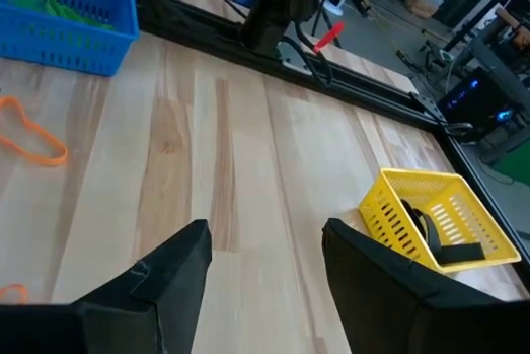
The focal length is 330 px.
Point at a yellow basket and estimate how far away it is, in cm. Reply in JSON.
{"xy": [437, 192], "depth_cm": 41.0}
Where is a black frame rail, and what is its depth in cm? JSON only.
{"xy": [177, 21], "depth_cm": 41.0}
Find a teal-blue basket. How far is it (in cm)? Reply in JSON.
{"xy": [0, 29], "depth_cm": 26.5}
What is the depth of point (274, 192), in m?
0.34
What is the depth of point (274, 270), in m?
0.28
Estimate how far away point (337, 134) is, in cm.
45.4
